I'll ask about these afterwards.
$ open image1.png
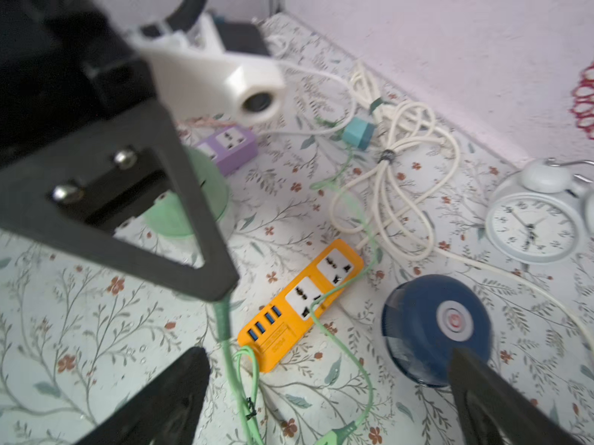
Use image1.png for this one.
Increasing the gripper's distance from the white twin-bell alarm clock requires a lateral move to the left.
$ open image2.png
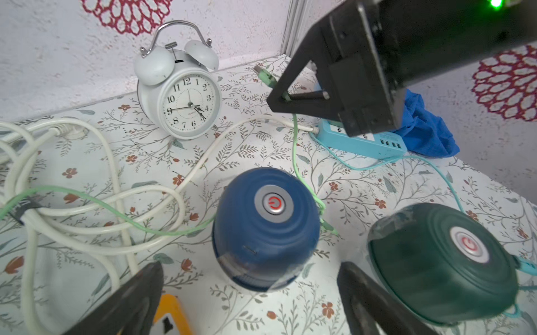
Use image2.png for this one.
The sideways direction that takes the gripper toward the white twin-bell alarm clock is left.
